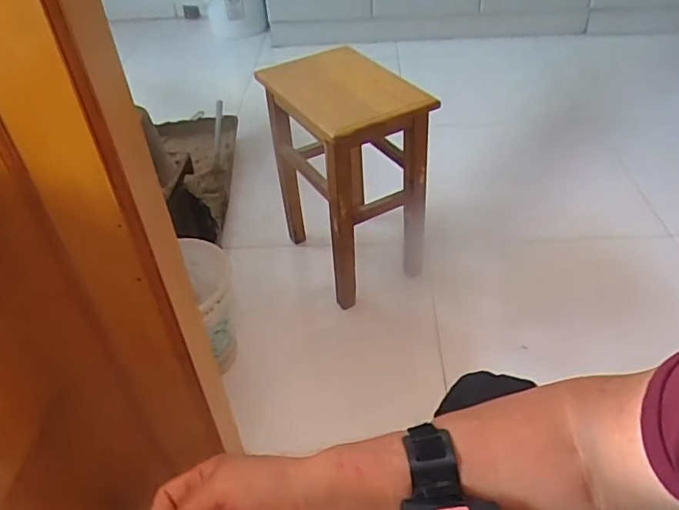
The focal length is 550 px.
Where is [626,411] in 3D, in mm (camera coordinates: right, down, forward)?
(195, 106, 372)

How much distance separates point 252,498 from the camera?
15.45 inches

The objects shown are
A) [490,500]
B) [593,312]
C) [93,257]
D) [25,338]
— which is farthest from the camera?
[593,312]

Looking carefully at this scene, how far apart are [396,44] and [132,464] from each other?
1.96 metres

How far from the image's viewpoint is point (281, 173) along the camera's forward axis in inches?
46.36

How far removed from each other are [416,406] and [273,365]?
378mm

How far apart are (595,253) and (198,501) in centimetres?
127.3

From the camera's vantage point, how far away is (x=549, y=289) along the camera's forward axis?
1406 millimetres

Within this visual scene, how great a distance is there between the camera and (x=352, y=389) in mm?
1263

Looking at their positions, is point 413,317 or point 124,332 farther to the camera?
point 413,317

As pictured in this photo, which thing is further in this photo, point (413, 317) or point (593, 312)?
point (593, 312)

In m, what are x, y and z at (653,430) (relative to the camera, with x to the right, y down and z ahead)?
(0.194, 0.108, 0.337)

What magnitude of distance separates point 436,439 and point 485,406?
52 millimetres

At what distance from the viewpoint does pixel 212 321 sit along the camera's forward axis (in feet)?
3.22

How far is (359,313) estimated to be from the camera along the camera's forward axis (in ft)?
4.00

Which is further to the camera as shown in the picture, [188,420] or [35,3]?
[188,420]

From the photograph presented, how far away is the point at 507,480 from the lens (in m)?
0.40

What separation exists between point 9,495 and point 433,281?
92.7 centimetres

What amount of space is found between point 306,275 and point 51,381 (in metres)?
0.75

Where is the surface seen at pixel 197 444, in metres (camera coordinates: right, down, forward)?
(-0.191, 0.255, 0.736)

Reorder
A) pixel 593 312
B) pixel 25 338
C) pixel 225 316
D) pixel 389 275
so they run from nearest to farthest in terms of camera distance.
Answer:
1. pixel 25 338
2. pixel 225 316
3. pixel 389 275
4. pixel 593 312

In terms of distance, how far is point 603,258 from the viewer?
1399 millimetres

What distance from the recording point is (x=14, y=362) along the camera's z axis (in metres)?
0.56
